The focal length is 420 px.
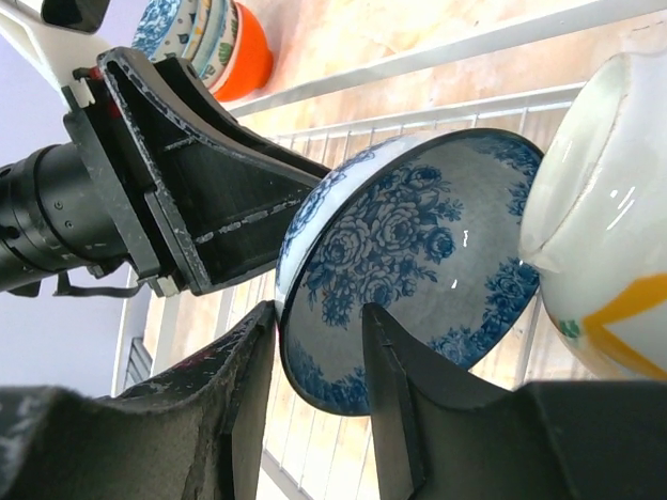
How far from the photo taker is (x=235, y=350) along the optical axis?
0.318ft

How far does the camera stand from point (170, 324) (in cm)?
38.9

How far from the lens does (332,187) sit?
12.9cm

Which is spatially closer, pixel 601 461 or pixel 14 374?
pixel 601 461

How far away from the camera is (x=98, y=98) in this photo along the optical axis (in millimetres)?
157

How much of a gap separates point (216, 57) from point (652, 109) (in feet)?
1.443

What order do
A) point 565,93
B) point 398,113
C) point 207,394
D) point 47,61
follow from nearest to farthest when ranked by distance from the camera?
point 207,394 < point 47,61 < point 565,93 < point 398,113

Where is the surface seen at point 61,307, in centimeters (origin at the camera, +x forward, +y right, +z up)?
(77.2, -50.9, -10.7)

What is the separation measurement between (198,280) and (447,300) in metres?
0.107

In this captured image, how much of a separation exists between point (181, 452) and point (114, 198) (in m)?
0.140

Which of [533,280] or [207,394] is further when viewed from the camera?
[533,280]

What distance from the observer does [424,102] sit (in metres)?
0.304

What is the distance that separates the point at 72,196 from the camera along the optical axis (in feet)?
0.578

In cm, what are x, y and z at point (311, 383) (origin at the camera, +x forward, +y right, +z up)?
(15.3, -0.8, -4.9)

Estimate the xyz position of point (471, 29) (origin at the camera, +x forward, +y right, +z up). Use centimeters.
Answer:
(27.9, 9.3, 14.8)

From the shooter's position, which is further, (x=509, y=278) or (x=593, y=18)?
(x=509, y=278)

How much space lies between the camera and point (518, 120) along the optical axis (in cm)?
24.4

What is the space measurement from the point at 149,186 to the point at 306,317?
0.277 ft

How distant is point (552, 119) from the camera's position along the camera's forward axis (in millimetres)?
228

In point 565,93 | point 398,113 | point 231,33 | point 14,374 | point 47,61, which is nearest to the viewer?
point 47,61

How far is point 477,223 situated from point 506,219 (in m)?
0.011

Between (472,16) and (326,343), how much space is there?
0.247m

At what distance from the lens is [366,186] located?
0.124 metres
